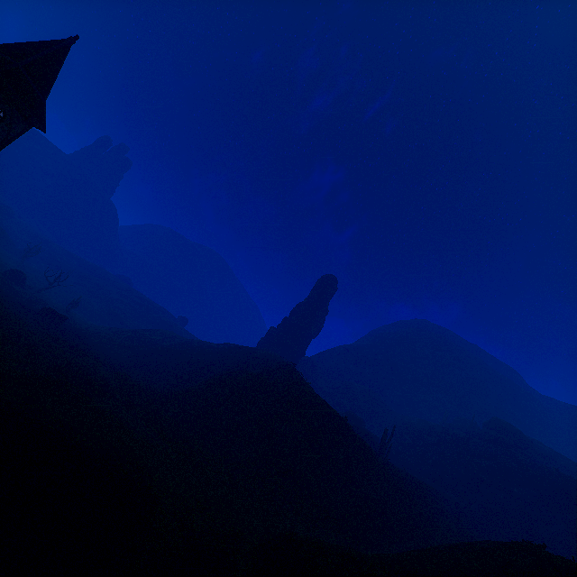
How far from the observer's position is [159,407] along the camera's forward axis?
3120cm

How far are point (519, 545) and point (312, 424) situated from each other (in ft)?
58.1

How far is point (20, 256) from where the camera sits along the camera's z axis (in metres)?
77.2

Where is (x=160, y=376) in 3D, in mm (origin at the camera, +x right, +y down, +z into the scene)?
(-19567, 13482, 44250)

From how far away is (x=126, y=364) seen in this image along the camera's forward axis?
4503 centimetres

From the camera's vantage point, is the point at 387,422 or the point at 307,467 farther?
the point at 387,422

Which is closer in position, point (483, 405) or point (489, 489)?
point (489, 489)

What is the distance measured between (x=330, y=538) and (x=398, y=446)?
37530 mm

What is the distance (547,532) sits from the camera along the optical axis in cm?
3459

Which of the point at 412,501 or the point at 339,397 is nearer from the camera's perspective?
the point at 412,501

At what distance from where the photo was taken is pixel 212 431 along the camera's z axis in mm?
29094

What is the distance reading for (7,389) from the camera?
1600 cm

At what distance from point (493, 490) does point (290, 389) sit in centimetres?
3241

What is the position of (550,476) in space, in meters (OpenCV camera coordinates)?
(37.31, 26.78, 41.09)

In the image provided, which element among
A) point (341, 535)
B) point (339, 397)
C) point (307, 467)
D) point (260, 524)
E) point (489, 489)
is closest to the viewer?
point (260, 524)

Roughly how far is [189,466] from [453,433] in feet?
166

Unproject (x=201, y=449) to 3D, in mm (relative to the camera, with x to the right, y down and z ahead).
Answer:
(-7892, 14599, 26172)

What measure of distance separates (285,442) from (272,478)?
3630mm

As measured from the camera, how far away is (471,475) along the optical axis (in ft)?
141

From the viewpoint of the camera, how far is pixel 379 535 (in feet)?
82.3

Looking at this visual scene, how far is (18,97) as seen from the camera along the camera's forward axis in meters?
17.0

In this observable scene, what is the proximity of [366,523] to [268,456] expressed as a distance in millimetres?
10012

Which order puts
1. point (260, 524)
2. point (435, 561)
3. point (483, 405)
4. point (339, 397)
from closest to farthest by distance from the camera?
point (435, 561) → point (260, 524) → point (339, 397) → point (483, 405)
